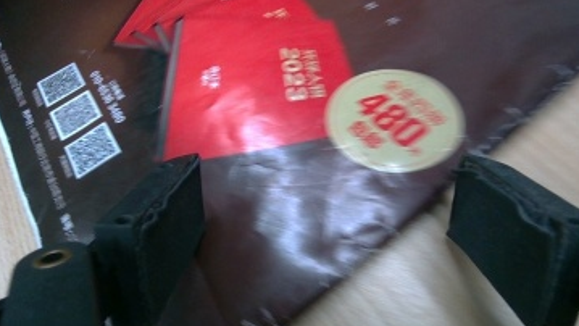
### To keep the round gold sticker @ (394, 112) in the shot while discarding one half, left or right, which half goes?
Left.

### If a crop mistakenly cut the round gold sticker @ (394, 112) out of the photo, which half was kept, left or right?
Left.

